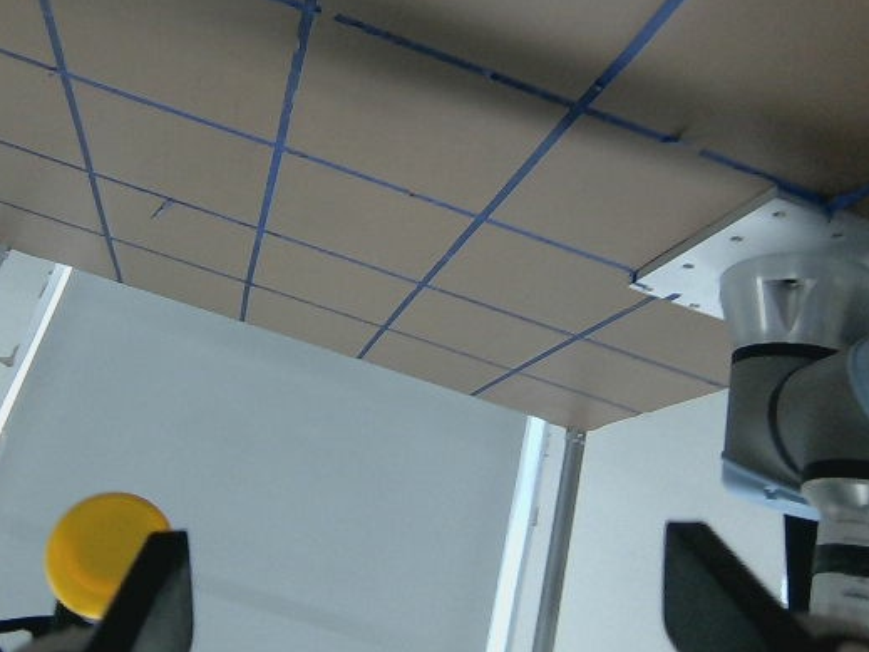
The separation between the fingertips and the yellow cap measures 0.246 meters.
